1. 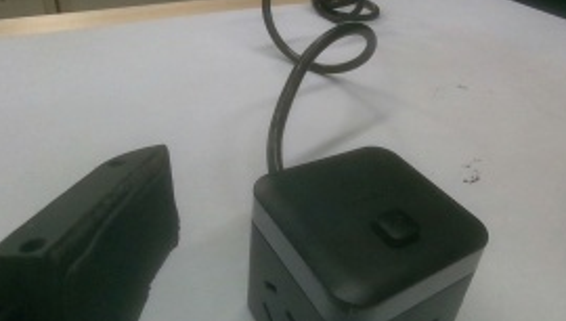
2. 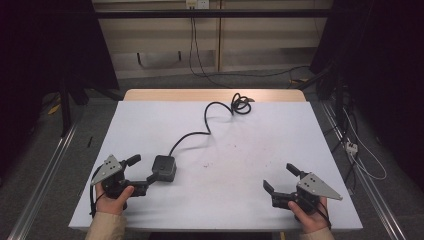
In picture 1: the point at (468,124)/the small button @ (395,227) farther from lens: The point at (468,124).
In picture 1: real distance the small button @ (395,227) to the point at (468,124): 0.209 metres.
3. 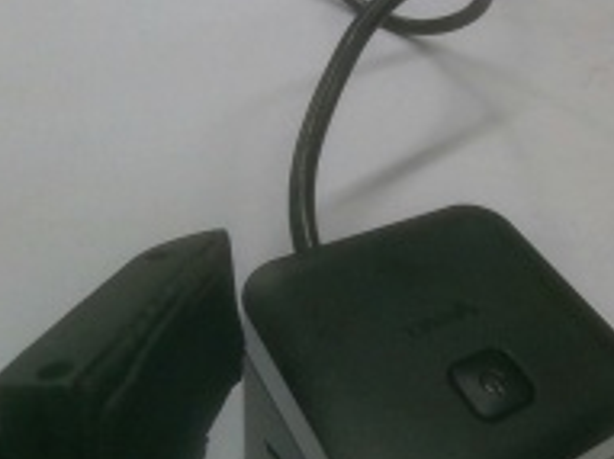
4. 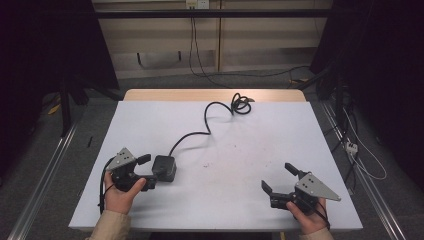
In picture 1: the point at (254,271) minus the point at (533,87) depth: -0.208 metres.
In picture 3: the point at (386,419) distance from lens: 0.108 metres.
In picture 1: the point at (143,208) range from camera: 0.080 metres.
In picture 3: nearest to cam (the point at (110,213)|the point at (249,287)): The point at (249,287).
